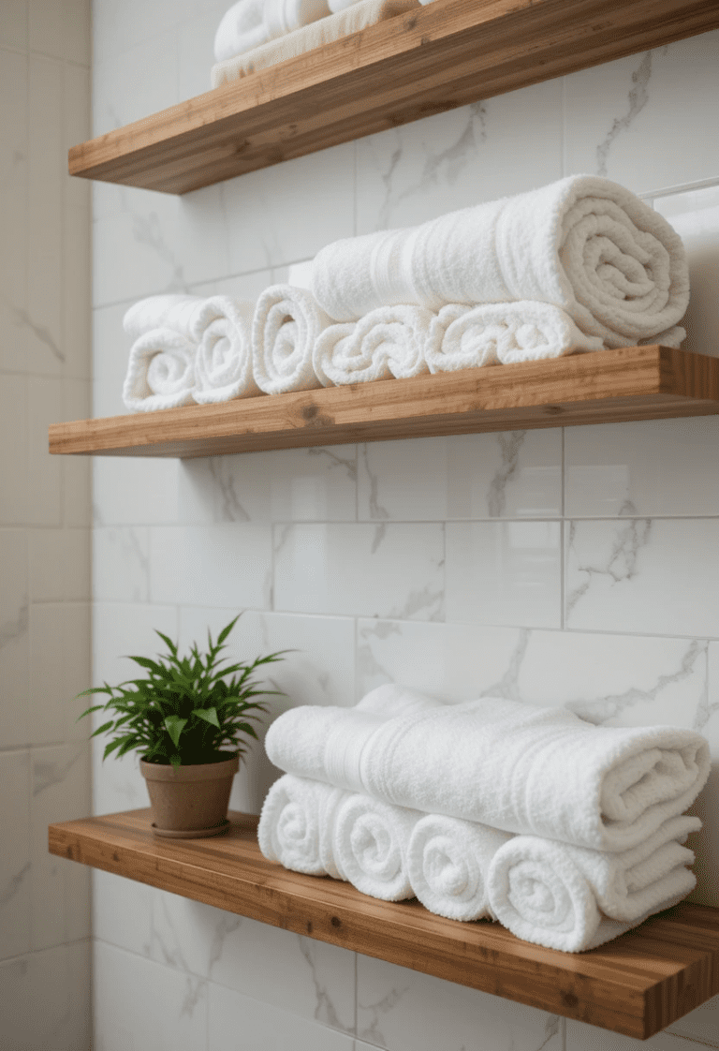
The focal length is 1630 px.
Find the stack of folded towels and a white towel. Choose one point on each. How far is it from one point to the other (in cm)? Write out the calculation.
Stack of folded towels: pixel (428, 302), depth ≈ 141.3 cm
White towel: pixel (502, 767), depth ≈ 134.1 cm
Difference in the image plane ≈ 39.7 cm
Depth difference = 141.3 - 134.1 = 7.2 cm
Distance = sqrt(difference in the image plane^2 + depth difference^2) = sqrt(39.7^2 + 7.2^2) = 40.3 cm
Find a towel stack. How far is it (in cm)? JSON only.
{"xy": [489, 811], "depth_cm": 134.0}
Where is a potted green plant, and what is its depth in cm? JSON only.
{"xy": [185, 732], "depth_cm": 173.3}
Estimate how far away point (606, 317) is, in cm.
132.8
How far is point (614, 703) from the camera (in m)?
1.49
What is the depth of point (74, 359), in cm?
214.0
